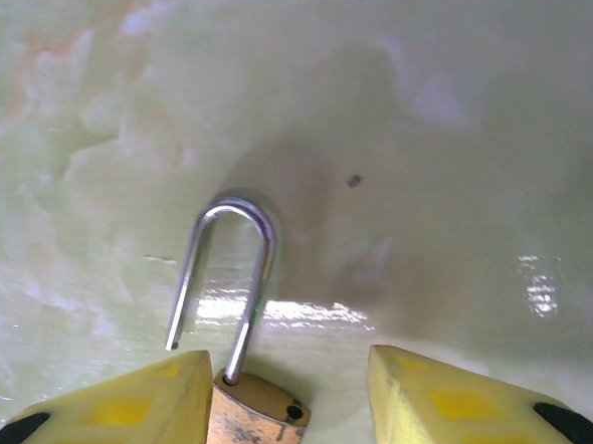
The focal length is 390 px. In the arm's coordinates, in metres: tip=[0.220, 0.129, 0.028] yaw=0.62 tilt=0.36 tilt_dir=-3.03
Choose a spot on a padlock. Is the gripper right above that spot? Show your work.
Padlock: pixel (250, 418)
Where the gripper would land: (309, 326)
Gap right in the image ≈ -0.014 m
Gap up in the image ≈ -0.025 m
Image right, in the arm's axes = (cos(yaw), sin(yaw)) = (cos(0.62), sin(0.62)) = (0.814, 0.581)
Image up, in the arm's axes = (-sin(yaw), cos(yaw)) = (-0.581, 0.814)
Move = gap right · image right + gap up · image up = -0.014 · (0.814, 0.581) + (-0.025) · (-0.581, 0.814) = (0.003, -0.028) m
Goal = tip + move = (0.220, 0.129) + (0.003, -0.028) = (0.223, 0.101) m
Length of the move = √(0.003² + (-0.028)²) = 0.028 m
Lined up (within 0.02 m)? 0.028 ≥ 0.02, so no
